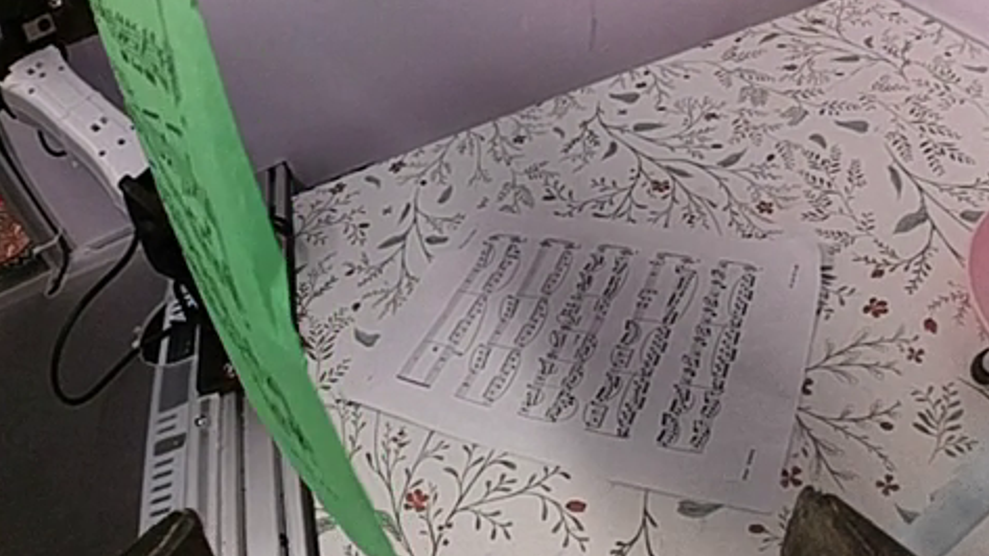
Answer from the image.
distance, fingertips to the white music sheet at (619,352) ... 366 mm.
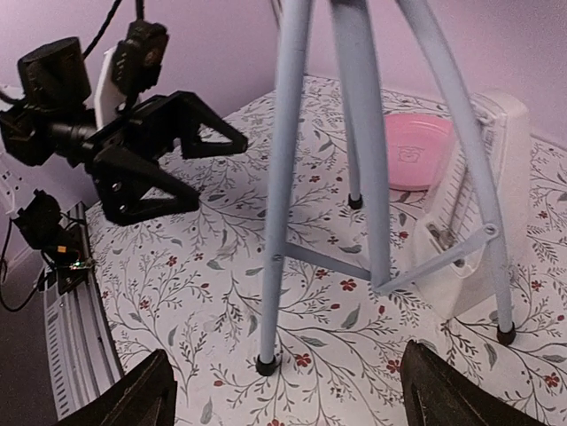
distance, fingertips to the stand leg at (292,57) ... 123 mm.
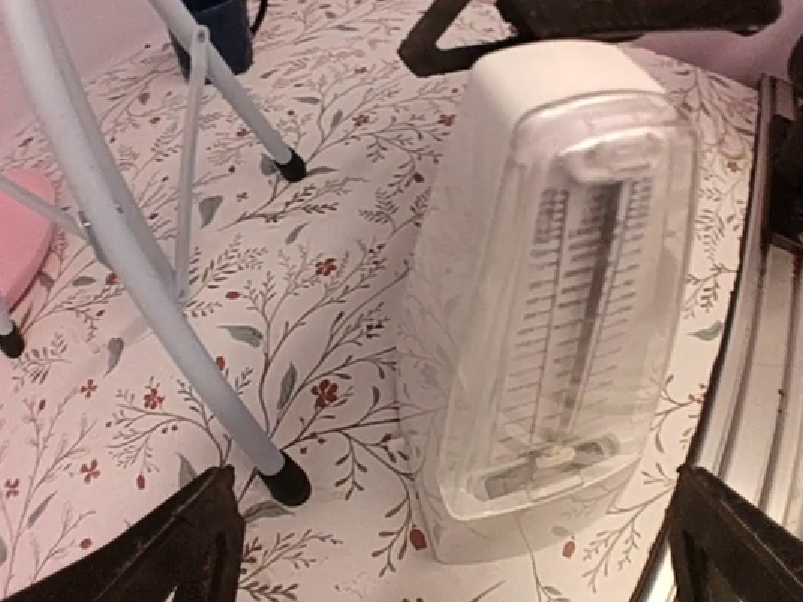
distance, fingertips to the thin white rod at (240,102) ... 267 mm.
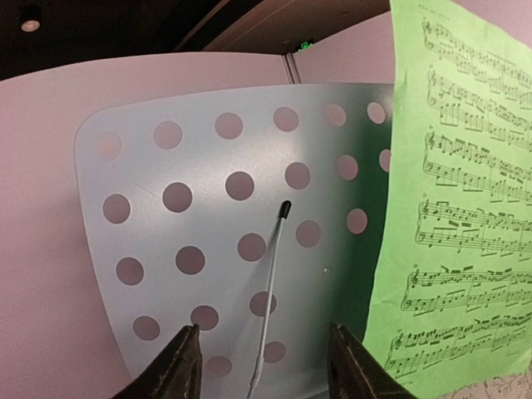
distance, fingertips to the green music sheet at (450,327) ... 136 mm.
